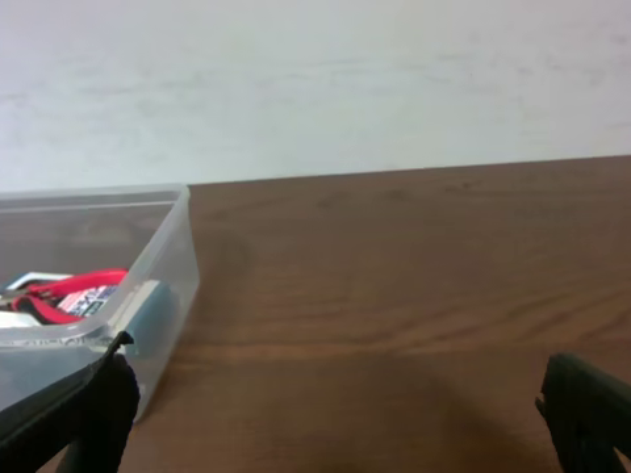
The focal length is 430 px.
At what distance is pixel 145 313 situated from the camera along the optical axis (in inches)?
11.25

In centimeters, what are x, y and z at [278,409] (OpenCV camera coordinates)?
(-2.5, 11.6, 28.9)

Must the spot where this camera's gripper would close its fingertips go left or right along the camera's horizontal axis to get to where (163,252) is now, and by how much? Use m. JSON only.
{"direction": "left", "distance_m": 0.113}

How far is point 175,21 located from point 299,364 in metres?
0.42

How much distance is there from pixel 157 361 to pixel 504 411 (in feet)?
0.79

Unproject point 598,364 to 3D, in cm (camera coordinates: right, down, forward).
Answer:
(20.3, 9.2, 29.4)

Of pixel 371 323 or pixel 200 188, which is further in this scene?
pixel 200 188

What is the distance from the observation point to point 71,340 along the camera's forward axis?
230 mm

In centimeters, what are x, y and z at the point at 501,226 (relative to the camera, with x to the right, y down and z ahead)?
(20.7, -1.1, 46.3)

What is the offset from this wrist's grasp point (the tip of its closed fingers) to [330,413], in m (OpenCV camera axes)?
(0.006, 0.082, 0.187)

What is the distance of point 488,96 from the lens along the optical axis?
0.55m

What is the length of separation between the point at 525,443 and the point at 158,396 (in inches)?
9.65

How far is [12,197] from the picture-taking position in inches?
15.81

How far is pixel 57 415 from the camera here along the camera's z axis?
0.07 meters

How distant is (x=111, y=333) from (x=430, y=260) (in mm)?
290

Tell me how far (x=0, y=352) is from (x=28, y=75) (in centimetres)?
44.4

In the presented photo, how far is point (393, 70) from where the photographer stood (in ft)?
1.76

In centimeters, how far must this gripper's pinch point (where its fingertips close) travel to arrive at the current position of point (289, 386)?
22.1

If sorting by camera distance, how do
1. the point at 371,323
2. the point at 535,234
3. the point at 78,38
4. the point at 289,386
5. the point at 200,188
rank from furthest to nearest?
the point at 200,188 > the point at 78,38 > the point at 535,234 > the point at 371,323 > the point at 289,386

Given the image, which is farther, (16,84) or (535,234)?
(16,84)

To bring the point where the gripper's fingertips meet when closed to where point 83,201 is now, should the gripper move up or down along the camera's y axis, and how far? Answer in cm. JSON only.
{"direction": "up", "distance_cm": 6.6}

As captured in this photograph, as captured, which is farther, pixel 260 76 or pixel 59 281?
pixel 260 76

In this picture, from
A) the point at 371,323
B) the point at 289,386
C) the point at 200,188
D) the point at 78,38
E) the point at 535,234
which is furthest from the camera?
the point at 200,188

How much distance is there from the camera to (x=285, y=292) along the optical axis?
1.301 feet

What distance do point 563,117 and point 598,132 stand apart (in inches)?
2.45

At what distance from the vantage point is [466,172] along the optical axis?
590 mm

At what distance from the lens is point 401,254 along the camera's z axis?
0.43 meters
